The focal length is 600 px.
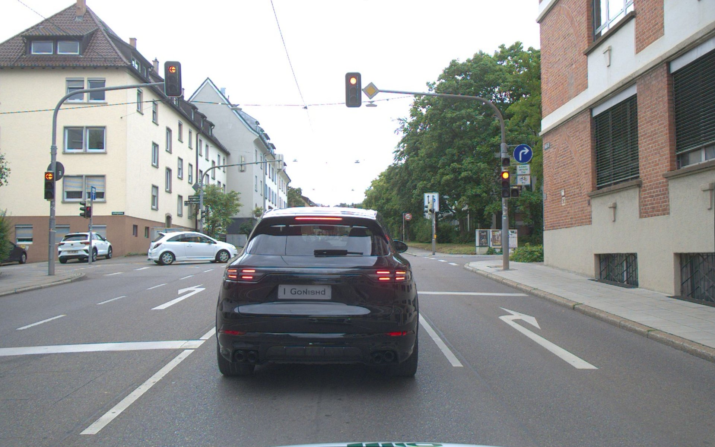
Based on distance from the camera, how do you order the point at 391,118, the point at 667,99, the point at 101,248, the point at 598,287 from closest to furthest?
1. the point at 667,99
2. the point at 598,287
3. the point at 101,248
4. the point at 391,118

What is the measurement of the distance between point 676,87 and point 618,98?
2474 mm

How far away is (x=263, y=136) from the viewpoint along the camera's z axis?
261 ft

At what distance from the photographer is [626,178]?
14.6 metres

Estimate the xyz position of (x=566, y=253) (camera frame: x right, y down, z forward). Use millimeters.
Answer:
(6109, 967, 18025)

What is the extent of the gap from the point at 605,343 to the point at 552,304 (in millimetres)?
4098

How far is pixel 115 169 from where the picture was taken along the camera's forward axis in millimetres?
36948

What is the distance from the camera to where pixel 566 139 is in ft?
59.1

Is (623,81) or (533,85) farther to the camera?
(533,85)

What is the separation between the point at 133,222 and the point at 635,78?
32.0m

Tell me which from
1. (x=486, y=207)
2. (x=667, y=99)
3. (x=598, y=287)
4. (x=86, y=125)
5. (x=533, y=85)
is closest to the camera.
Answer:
(x=667, y=99)

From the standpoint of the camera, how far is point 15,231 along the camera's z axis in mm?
18363

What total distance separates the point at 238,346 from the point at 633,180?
1156 centimetres

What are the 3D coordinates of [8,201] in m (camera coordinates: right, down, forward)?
(-21.59, -1.09, 36.60)

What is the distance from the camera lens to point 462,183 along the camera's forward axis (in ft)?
137

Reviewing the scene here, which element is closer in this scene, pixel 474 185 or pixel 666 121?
pixel 666 121

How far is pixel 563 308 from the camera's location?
1148cm

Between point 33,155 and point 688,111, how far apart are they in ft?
120

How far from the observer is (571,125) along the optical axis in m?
17.5

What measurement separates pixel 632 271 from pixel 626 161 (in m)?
2.55

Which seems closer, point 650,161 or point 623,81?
point 650,161

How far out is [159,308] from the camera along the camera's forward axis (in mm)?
11197

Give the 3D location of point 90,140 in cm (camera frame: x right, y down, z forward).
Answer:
(-1692, -466, 3728)
